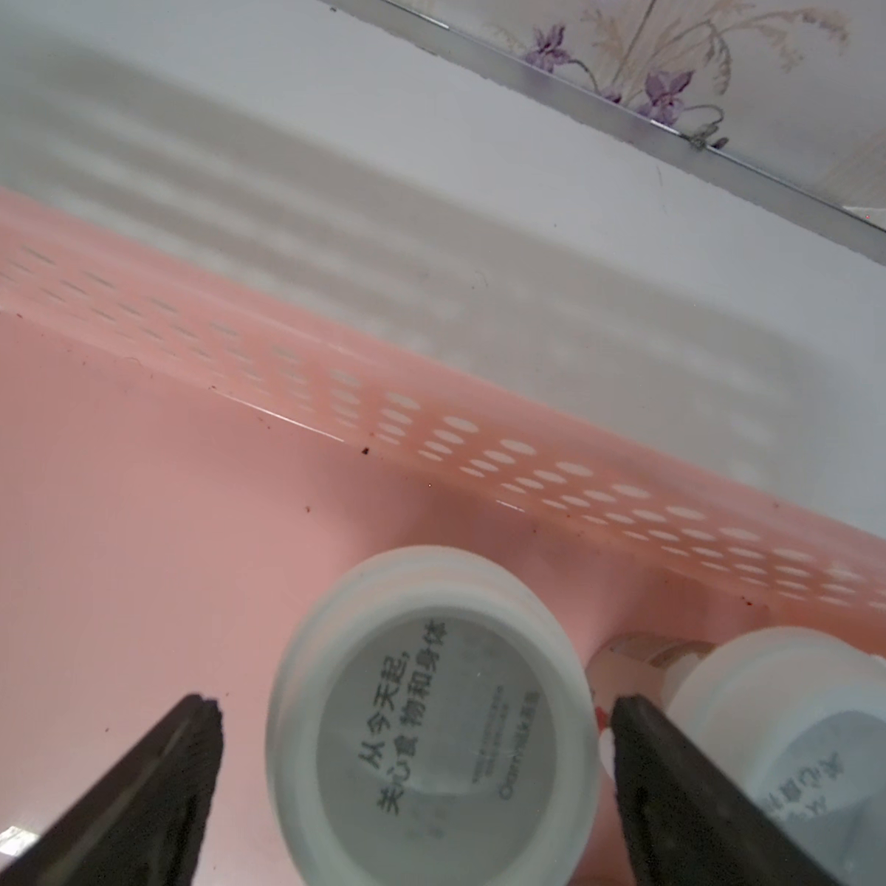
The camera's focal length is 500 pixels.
<question>how much do we shift the wrist sideways to center the fingers on the outer basket cup seen at (827, 758)
Report lengths in mm. Roughly is fine.</question>
<answer>91 mm right</answer>
<question>you need to point at the outer basket cup seen at (827, 758) - up or down in your camera picture?</question>
<answer>down</answer>
<question>How far across, left or right, is the inner basket cup seen at (428, 721) from the jaws in mm? Roughly is fine.</question>
<answer>5 mm right</answer>
